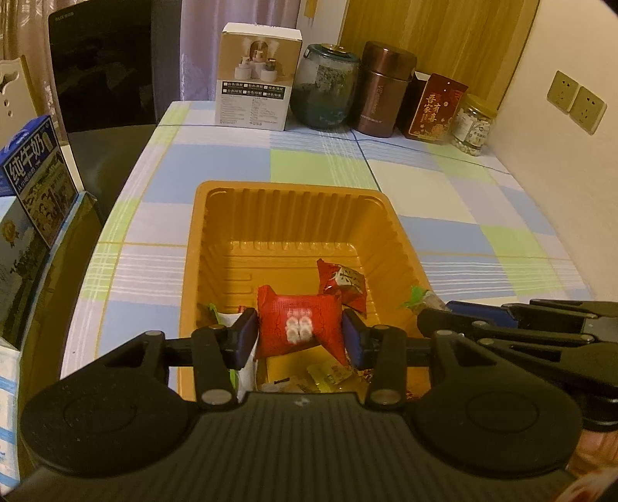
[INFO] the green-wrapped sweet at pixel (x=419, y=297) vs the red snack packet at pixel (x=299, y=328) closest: The red snack packet
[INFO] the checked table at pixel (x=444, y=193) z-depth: 0.476 meters
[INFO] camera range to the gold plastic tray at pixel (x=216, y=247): 0.279 meters
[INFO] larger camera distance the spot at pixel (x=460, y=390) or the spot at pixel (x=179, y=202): The spot at pixel (x=179, y=202)
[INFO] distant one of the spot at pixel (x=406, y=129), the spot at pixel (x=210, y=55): The spot at pixel (x=210, y=55)
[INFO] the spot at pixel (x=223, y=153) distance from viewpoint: 0.435 meters
